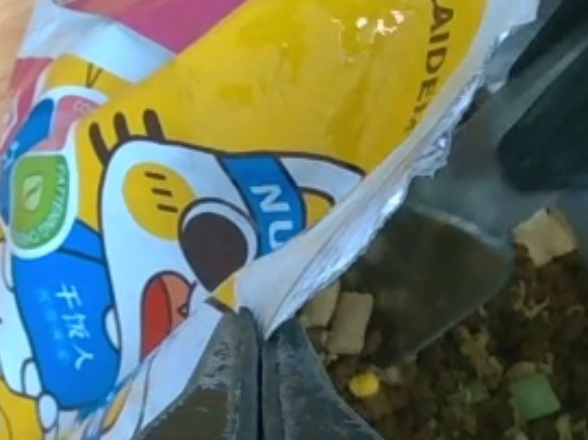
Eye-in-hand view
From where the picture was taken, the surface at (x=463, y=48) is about 7.5 inches away.
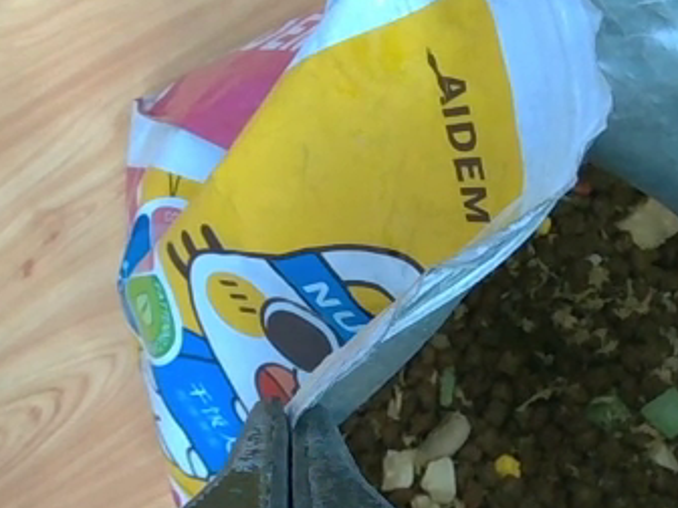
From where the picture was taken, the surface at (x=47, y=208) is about 17.6 inches away.
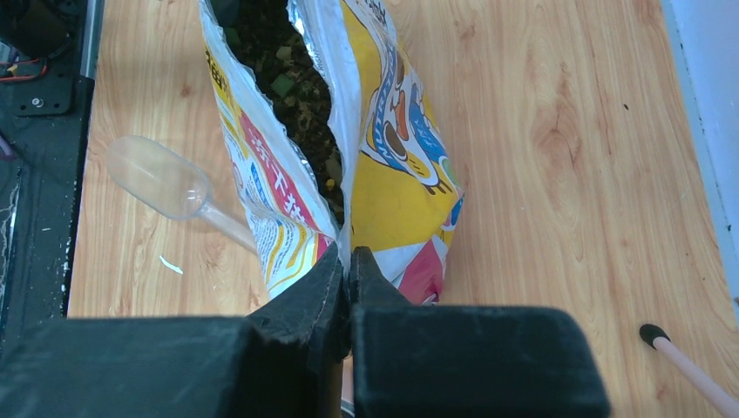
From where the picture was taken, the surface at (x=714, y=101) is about 16.7 inches away.
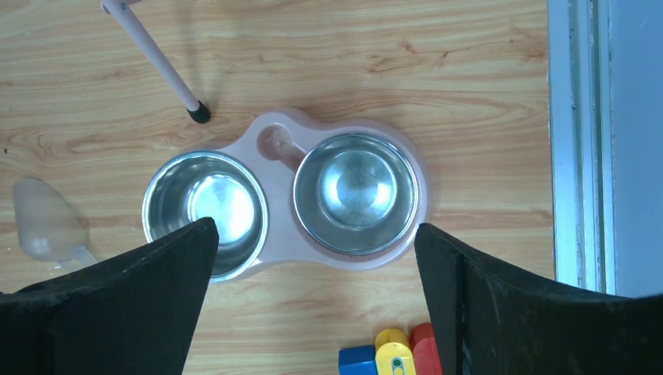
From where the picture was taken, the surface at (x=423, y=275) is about 5.3 inches away.
